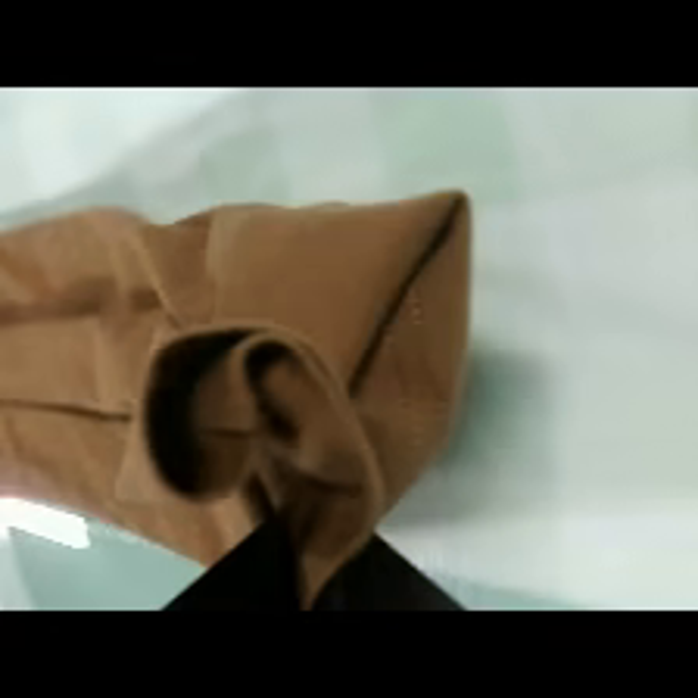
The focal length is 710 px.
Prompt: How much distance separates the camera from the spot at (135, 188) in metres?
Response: about 0.276 meters

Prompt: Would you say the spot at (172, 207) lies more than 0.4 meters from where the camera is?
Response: no

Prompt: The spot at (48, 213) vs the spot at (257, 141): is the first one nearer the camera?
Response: no

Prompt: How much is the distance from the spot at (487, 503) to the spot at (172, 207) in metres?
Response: about 0.154 meters

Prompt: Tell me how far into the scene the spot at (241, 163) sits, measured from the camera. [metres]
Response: about 0.233 meters

